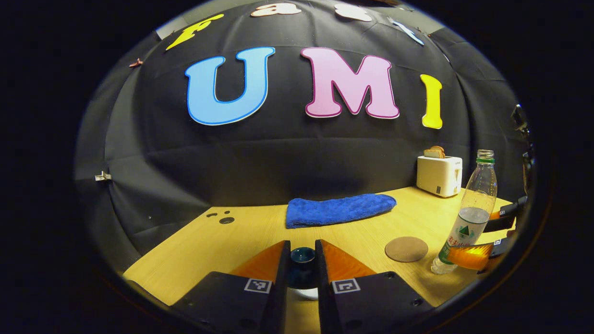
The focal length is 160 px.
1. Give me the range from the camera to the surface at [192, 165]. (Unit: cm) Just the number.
46.1
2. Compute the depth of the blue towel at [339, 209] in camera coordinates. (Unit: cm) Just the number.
44.2
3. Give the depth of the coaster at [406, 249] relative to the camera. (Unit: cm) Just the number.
19.5
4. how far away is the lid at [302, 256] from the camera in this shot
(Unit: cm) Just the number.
11.6
